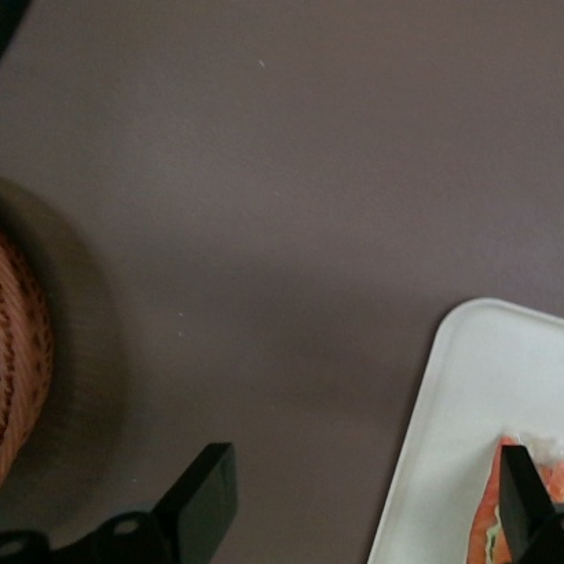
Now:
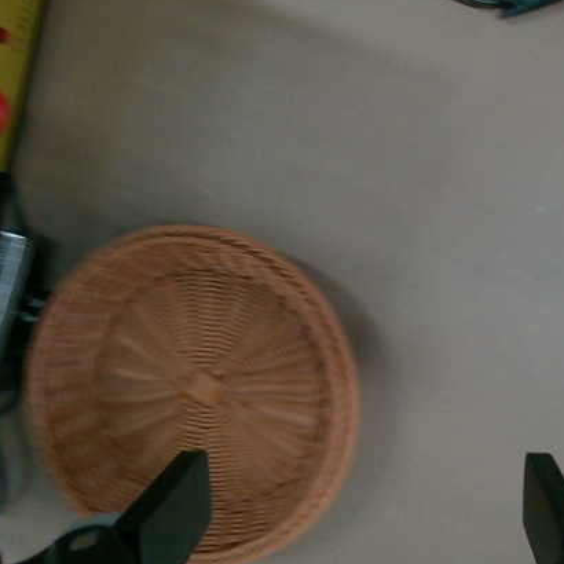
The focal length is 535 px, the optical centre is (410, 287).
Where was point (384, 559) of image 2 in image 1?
hidden
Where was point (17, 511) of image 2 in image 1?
out of view
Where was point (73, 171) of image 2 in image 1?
out of view
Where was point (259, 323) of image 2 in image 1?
out of view
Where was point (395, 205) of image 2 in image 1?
[91, 84]
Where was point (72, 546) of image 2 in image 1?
on the gripper
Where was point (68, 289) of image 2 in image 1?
out of view
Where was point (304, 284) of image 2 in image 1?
out of view
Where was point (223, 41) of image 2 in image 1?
out of view
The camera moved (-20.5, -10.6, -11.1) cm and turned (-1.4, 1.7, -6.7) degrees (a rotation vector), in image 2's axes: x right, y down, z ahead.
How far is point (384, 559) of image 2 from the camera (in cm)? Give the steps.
Same point in image 1: hidden, so can't triangulate
Depth ≈ 49.6 cm
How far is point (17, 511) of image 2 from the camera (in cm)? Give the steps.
Same point in image 1: out of view, so can't triangulate
Depth ≈ 52.6 cm
